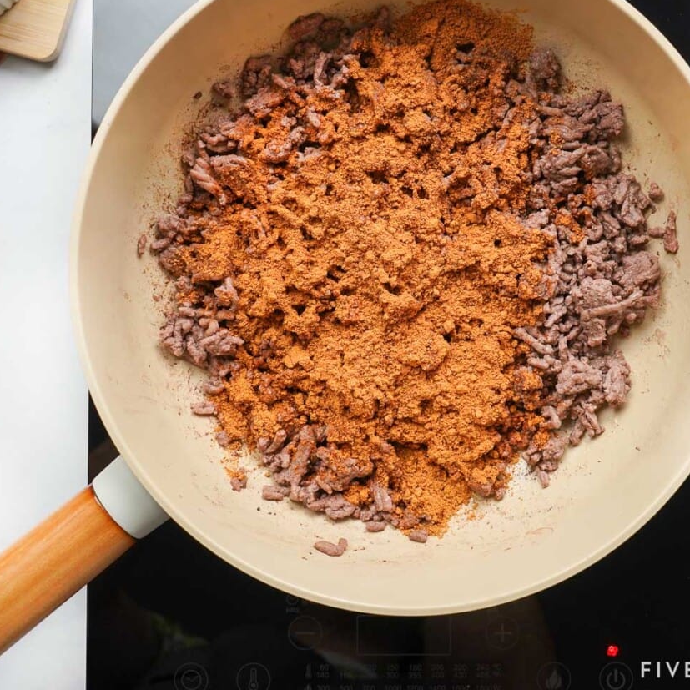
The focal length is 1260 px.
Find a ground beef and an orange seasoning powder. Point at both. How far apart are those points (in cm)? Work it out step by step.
Ground beef: at (543, 204), depth ≈ 56.6 cm
Orange seasoning powder: at (391, 267), depth ≈ 54.2 cm
Difference across the image ≈ 7.3 cm
Depth difference = 56.6 - 54.2 = 2.4 cm
Total distance = sqrt(difference across the image^2 + depth difference^2) = sqrt(7.3^2 + 2.4^2) = 7.7 cm
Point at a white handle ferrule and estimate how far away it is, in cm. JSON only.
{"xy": [128, 501], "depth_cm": 50.3}
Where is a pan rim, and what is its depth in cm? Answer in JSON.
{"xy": [499, 593], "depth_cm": 50.4}
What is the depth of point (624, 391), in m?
0.550
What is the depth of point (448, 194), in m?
0.561
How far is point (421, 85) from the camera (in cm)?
55.7
